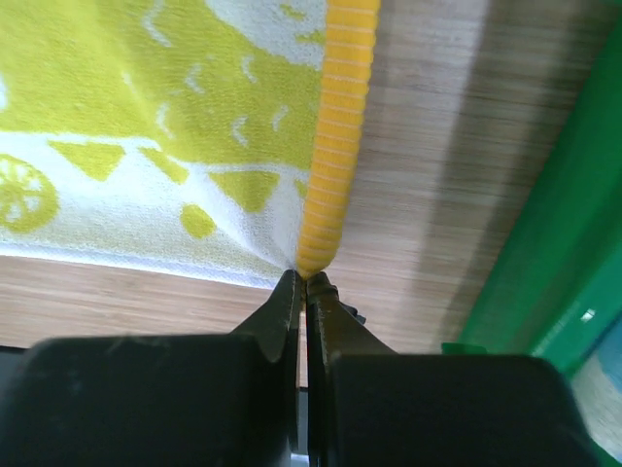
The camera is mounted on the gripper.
Query: How much extra depth does the surface at (134, 278) have over the surface at (150, 128)?
Result: About 6.1 centimeters further away.
Query: How much extra depth does the surface at (235, 132) have over the surface at (402, 39)?
Result: About 2.2 centimeters further away.
Query: How much extra depth does the surface at (7, 244) have over the surface at (451, 207)?
Result: About 2.6 centimeters further away.
Query: please estimate depth for the surface at (503, 53)
Result: Estimated at 10.7 centimeters.
Query: Can you estimate how far the surface at (150, 128) is from the surface at (451, 207)?
Result: ~11.3 centimeters
